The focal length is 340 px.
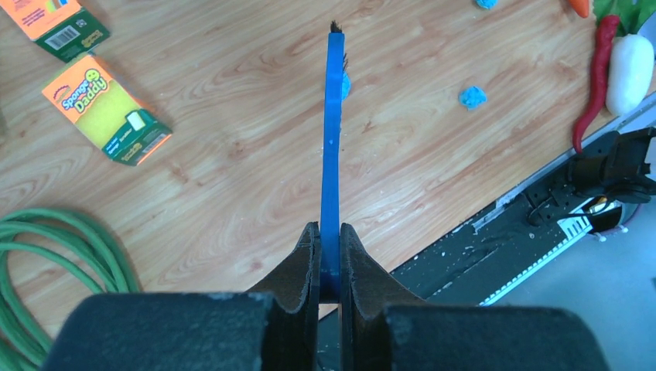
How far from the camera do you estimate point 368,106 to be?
51.3cm

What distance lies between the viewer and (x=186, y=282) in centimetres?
46.6

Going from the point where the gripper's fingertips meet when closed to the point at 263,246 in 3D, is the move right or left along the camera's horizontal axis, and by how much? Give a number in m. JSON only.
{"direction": "left", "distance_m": 0.100}

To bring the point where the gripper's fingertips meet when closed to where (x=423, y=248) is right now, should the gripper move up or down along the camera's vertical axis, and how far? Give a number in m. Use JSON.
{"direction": "down", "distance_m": 0.074}

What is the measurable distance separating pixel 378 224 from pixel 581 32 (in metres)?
0.485

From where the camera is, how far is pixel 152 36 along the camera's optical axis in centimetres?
47.7

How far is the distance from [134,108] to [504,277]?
57.6cm

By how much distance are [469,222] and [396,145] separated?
16.7 centimetres

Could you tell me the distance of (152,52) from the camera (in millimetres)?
475

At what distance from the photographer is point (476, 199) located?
0.528m

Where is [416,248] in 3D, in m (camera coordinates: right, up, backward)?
(0.126, -0.091, -0.511)

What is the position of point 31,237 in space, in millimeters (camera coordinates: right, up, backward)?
(-399, -65, -436)

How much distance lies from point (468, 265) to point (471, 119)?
0.758 feet

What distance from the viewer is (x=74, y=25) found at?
16.35 inches

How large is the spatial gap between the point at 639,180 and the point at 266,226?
1.592 feet

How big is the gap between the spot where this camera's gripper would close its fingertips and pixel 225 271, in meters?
0.372

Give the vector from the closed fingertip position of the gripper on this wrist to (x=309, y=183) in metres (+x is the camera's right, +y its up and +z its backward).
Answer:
(-0.035, 0.025, -0.346)

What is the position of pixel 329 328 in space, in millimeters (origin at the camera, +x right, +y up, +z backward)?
(-2, -44, -105)

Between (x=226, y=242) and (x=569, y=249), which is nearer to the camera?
(x=226, y=242)

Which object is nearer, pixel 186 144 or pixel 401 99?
pixel 186 144

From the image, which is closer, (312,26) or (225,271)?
(225,271)

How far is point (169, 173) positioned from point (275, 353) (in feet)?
1.617

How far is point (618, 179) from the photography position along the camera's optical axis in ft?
1.407

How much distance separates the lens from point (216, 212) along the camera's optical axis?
18.75 inches

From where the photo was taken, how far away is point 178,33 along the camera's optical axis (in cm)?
48.1
